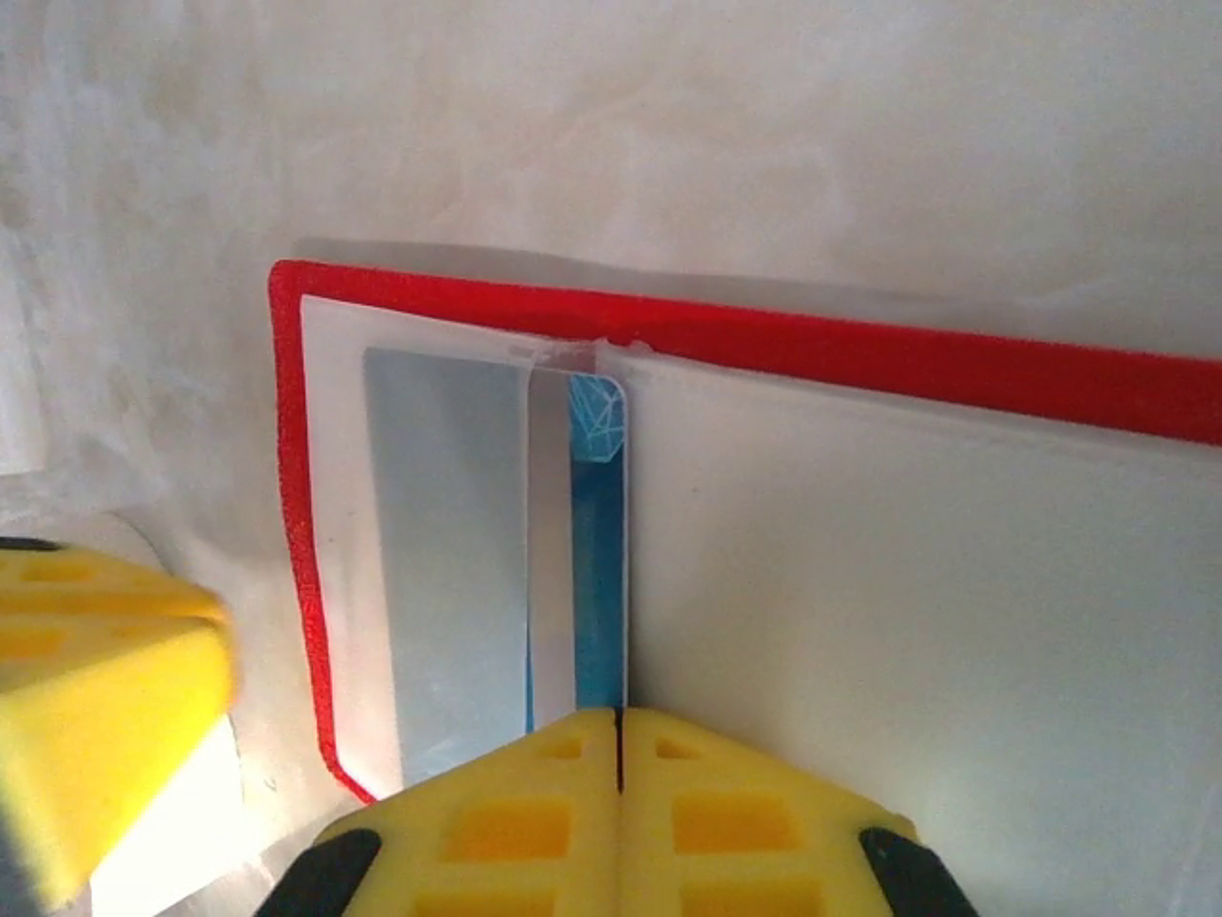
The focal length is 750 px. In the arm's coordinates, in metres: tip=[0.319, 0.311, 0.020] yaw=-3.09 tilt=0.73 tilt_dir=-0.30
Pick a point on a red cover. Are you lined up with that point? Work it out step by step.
Red cover: pixel (1142, 392)
Where the gripper would land, going straight down: (655, 723)
Gap right in the image ~ 0.048 m
Gap up in the image ~ 0.048 m
Image right, in the arm's axes = (cos(yaw), sin(yaw)) = (cos(-3.09), sin(-3.09)) = (-0.999, -0.052)
Image up, in the arm's axes = (-sin(yaw), cos(yaw)) = (0.052, -0.999)
Move = gap right * image right + gap up * image up = 0.048 * (-0.999, -0.052) + 0.048 * (0.052, -0.999) = (-0.045, -0.050) m
New position = tip + move = (0.319, 0.311) + (-0.045, -0.050) = (0.274, 0.261) m
Distance to move = sqrt((-0.045)**2 + (-0.050)**2) = 0.067 m
Lined up (within 0.02 m)? 0.067 >= 0.02, so no
